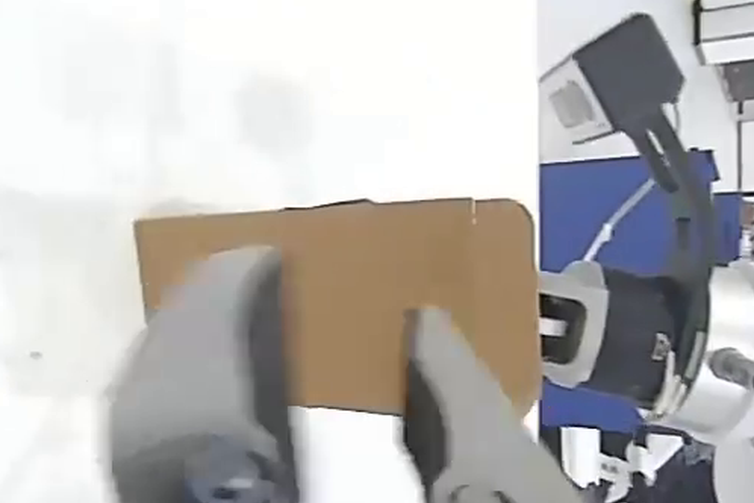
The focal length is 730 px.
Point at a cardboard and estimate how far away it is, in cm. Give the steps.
Location: (361, 267)
Edges: (337, 205), (337, 408)
Size in pixels = 408 − 205 = 203 px
Actual size ≈ 7.9 cm
Distance = focal length × actual size / size in pixels = 730 × 7.9 / 203 = 28.4 cm
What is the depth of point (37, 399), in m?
0.280
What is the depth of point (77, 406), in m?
0.298
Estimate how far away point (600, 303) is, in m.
0.288
